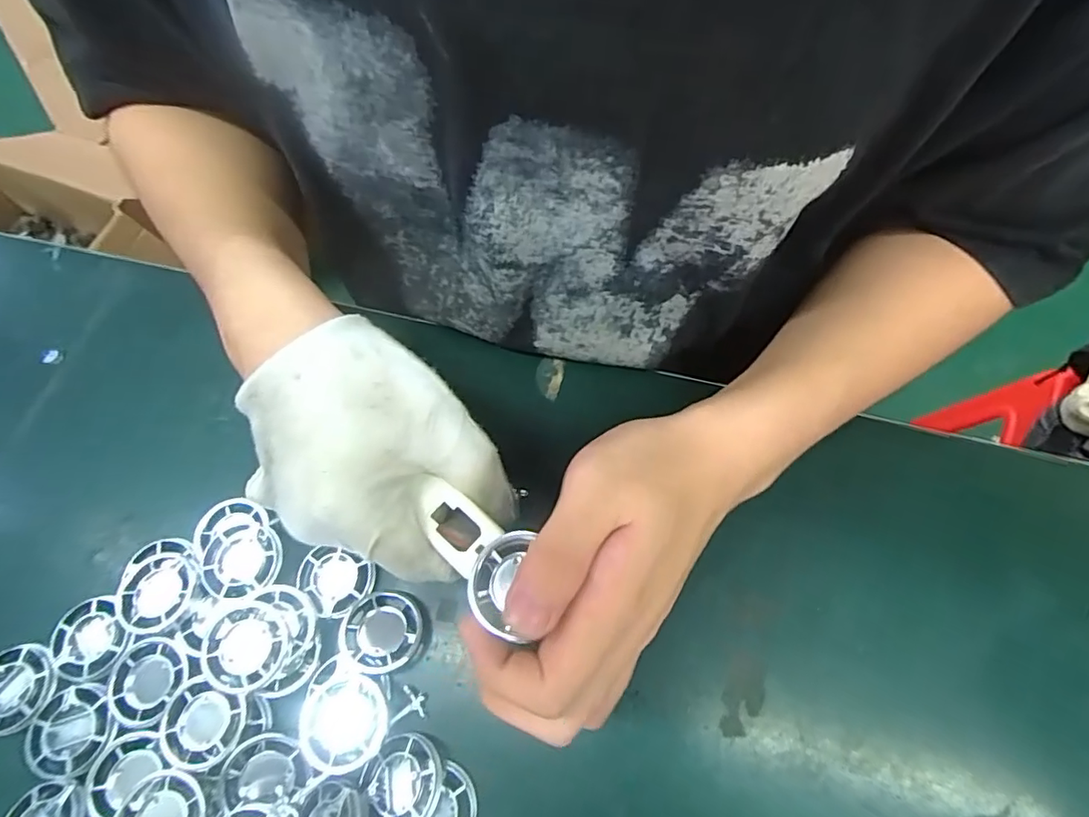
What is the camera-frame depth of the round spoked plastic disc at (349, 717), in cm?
25.3
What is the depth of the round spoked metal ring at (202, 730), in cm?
25.5
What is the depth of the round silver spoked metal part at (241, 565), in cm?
27.9
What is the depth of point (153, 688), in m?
0.260
